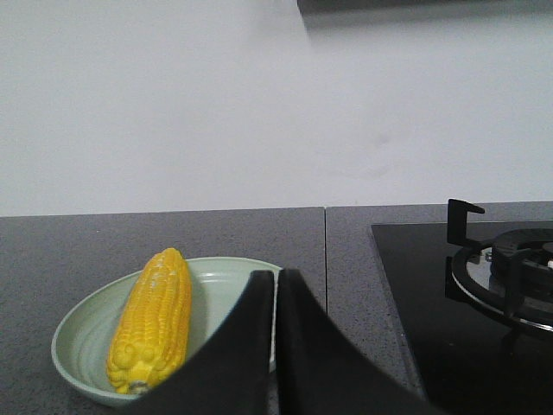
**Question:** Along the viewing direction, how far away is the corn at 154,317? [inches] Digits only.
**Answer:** 11.6

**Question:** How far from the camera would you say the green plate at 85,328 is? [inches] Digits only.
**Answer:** 13.9

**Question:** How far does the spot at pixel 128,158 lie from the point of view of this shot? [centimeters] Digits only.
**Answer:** 71.6

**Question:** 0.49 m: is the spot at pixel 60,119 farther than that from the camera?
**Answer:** yes

